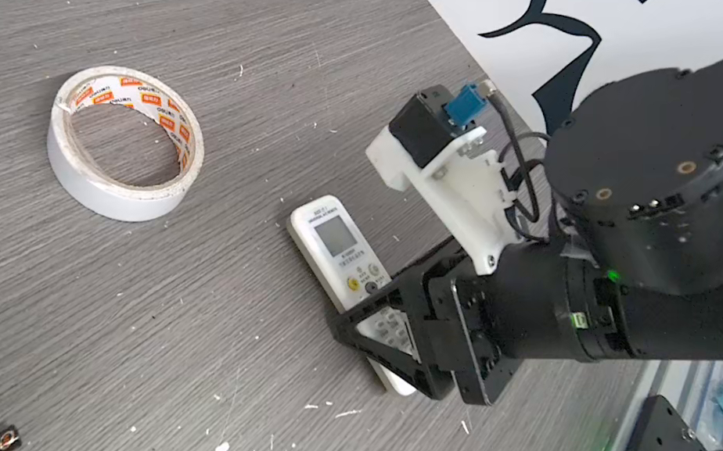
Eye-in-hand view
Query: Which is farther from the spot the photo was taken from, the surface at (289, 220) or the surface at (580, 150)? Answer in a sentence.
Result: Of the surface at (289, 220) and the surface at (580, 150), the one sitting further away is the surface at (289, 220).
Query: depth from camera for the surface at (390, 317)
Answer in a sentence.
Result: The estimated depth of the surface at (390, 317) from the camera is 33.3 centimeters.
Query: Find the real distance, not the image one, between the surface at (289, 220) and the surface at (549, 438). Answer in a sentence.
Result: The direct distance between the surface at (289, 220) and the surface at (549, 438) works out to 25.5 centimeters.
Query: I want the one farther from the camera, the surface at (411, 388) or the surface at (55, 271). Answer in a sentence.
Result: Between the surface at (411, 388) and the surface at (55, 271), the more distant from the lens is the surface at (411, 388).
